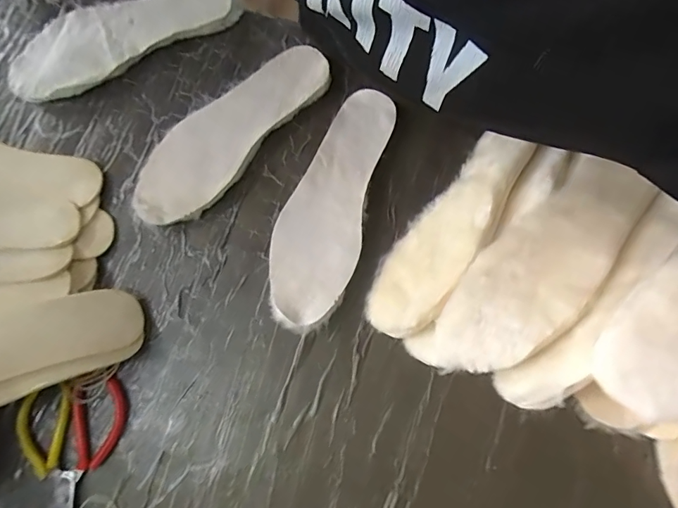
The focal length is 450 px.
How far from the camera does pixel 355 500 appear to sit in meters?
0.445

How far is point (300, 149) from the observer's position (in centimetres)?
52.8

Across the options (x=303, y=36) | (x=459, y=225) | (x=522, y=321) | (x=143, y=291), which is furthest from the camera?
(x=303, y=36)

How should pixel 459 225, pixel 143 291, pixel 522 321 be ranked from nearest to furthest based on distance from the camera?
pixel 522 321
pixel 459 225
pixel 143 291

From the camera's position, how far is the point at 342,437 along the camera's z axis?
461mm

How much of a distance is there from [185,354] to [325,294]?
166mm

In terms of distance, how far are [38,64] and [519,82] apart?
56.7 centimetres

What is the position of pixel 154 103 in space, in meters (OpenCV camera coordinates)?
(-0.224, -0.183, 0.543)

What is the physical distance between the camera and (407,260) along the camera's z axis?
0.470 metres

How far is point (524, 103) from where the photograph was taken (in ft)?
0.757

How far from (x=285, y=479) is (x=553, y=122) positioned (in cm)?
40.6

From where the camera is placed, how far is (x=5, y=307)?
0.423m

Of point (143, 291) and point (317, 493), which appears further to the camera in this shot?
point (143, 291)

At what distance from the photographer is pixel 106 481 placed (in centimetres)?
45.2

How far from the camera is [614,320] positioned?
33.0 centimetres

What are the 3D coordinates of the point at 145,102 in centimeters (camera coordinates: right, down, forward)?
(-23.6, -18.5, 54.4)

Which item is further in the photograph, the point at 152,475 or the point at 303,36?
the point at 303,36

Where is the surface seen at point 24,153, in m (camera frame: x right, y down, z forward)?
(-0.375, -0.121, 0.533)

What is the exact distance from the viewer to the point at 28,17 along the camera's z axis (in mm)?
560

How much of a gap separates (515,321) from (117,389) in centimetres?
40.1

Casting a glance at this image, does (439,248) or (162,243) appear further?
(162,243)

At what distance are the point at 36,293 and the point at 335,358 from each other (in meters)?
0.307

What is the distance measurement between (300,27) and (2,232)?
1.356 feet
